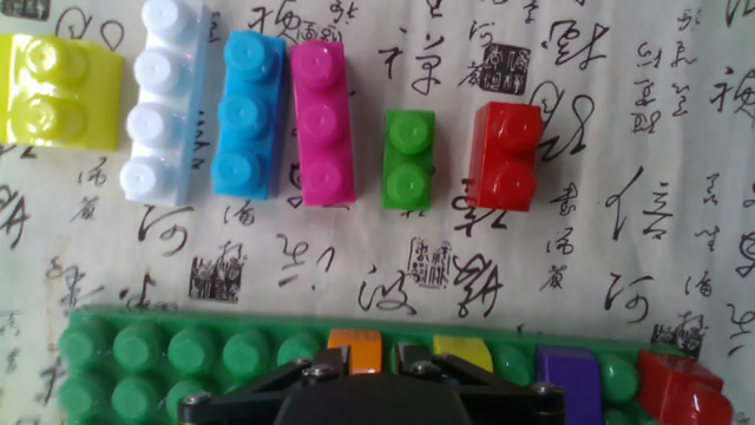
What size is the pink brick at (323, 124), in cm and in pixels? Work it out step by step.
Real span ≈ 9.0 cm
Edge pixels: (316, 40), (330, 205)
Span in the image = √((330 - 316)² + (205 - 40)²) = 166 px
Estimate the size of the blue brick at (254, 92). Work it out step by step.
Real span ≈ 9.1 cm
Edge pixels: (242, 198), (261, 35)
Span in the image = √((261 - 242)² + (198 - 35)²) = 164 px
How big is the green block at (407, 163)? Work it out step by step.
Real span ≈ 5.8 cm
Edge pixels: (406, 209), (410, 111)
Span in the image = √((410 - 406)² + (209 - 111)²) = 98 px
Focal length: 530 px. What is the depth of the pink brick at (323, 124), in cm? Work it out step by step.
Distance = focal length · real span / span in the image = 530 · 9.0 / 166 = 28.7 cm
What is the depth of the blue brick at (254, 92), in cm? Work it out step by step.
Distance = focal length · real span / span in the image = 530 · 9.1 / 164 = 29.4 cm
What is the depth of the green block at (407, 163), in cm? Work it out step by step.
Distance = focal length · real span / span in the image = 530 · 5.8 / 98 = 31.4 cm
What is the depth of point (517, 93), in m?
0.349
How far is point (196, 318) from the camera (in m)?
0.331
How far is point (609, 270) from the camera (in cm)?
35.6
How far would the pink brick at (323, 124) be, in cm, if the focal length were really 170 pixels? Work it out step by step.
Distance = focal length · real span / span in the image = 170 · 9.0 / 166 = 9.2 cm
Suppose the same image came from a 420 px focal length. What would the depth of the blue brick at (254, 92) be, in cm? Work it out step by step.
Distance = focal length · real span / span in the image = 420 · 9.1 / 164 = 23.3 cm
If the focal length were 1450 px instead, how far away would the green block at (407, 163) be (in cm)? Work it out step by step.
Distance = focal length · real span / span in the image = 1450 · 5.8 / 98 = 85.8 cm
